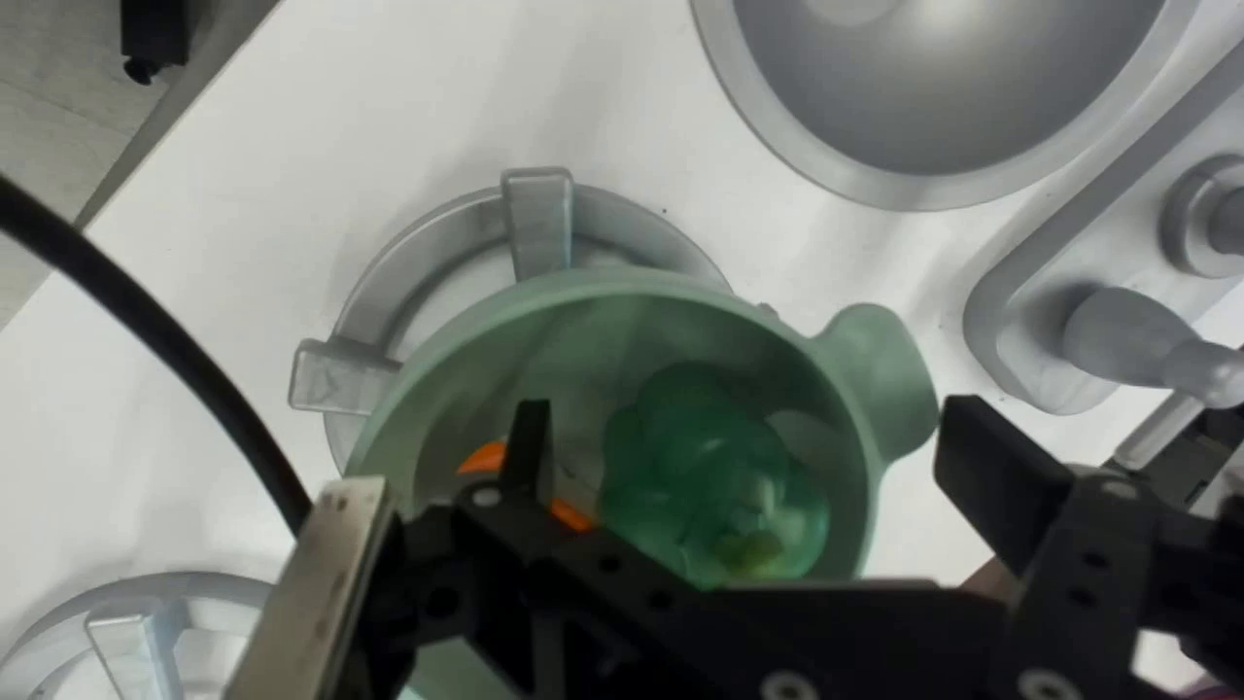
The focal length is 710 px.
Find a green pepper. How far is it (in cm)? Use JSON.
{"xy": [690, 468], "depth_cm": 14.9}
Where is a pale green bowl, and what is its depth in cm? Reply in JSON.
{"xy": [622, 282], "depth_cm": 13.3}
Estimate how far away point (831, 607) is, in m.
0.092
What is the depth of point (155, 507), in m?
0.213
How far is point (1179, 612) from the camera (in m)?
0.114
